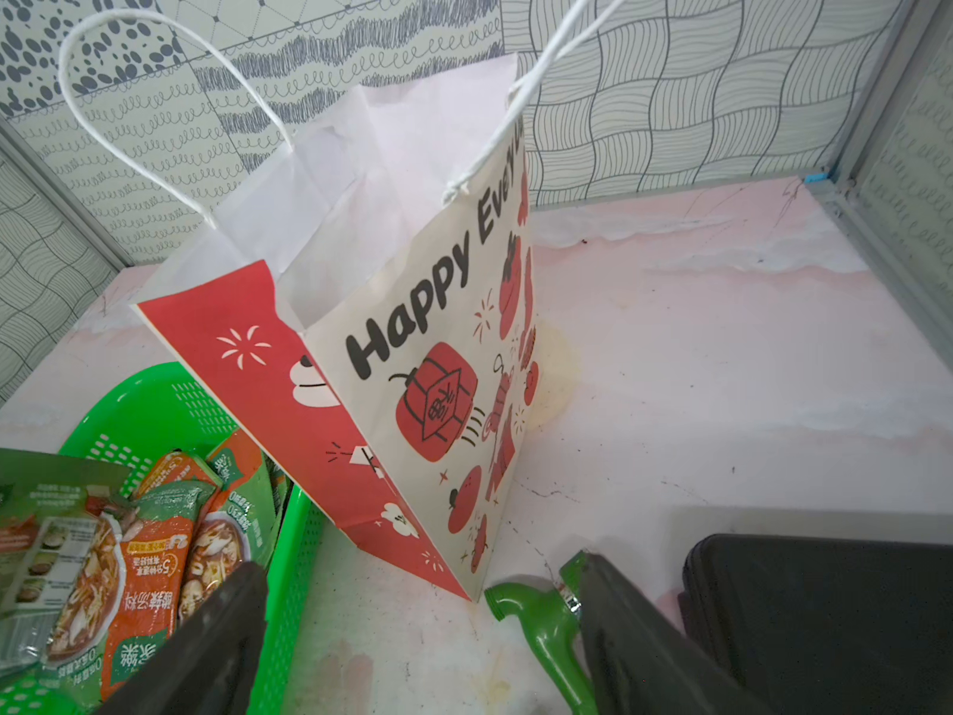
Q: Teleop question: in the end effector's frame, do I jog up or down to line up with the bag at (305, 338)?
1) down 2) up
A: 2
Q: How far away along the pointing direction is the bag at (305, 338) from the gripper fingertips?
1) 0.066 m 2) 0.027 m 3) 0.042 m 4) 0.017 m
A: 3
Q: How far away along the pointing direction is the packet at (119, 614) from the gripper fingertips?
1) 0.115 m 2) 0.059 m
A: 1
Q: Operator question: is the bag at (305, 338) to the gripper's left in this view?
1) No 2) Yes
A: 2
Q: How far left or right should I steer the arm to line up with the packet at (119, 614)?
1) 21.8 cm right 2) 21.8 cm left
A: 2
